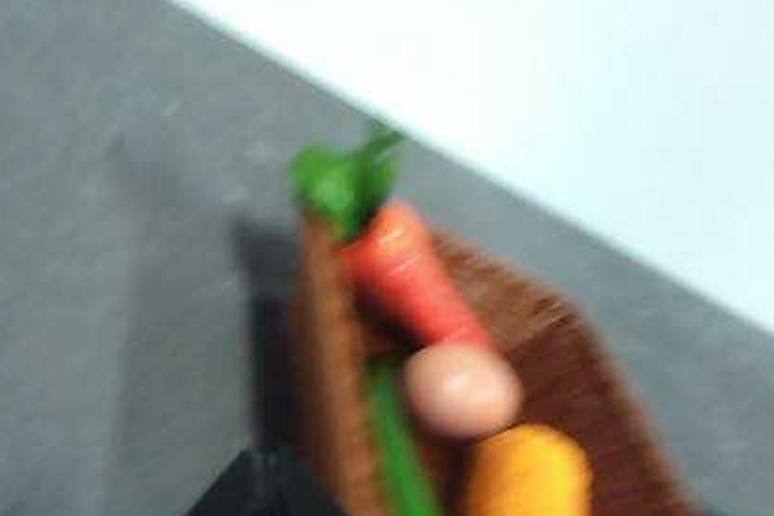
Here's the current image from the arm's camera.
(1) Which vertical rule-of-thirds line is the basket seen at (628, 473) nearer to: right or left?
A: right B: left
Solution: A: right
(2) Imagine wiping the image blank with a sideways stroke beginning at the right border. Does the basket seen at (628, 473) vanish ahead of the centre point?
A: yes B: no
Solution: A: yes
